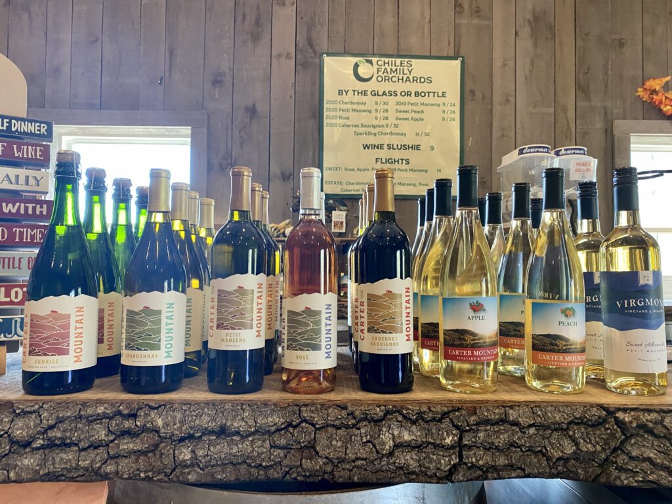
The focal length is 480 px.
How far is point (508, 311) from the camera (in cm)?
73.0
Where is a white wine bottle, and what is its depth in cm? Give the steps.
Pixel: (632, 298)
Opposite edges: (625, 167), (638, 394)
Span in the image = sqrt((638 - 625)^2 + (394 - 167)^2) = 227 px
True span: about 30.1 cm
Distance = focal length * true span / span in the image = 480 * 30.1 / 227 = 63.6 cm
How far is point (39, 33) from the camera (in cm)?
201.2
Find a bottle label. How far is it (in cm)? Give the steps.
Pixel: (634, 322)
Opposite edges: (630, 272), (638, 371)
Span in the image = sqrt((638 - 630)^2 + (371 - 272)^2) = 99 px
True span: about 13.1 cm
Distance = focal length * true span / span in the image = 480 * 13.1 / 99 = 63.5 cm
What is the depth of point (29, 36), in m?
2.01
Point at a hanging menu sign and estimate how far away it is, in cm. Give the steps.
Pixel: (390, 121)
Opposite edges: (319, 144), (461, 96)
Span in the image = sqrt((461 - 319)^2 + (144 - 96)^2) = 150 px
True span: about 64.0 cm
Distance = focal length * true span / span in the image = 480 * 64.0 / 150 = 204.8 cm
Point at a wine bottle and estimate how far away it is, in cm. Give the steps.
Pixel: (61, 298)
Opposite edges: (57, 392), (69, 150)
Span in the image = sqrt((69 - 57)^2 + (392 - 150)^2) = 242 px
True span: about 31.1 cm
Distance = focal length * true span / span in the image = 480 * 31.1 / 242 = 61.7 cm
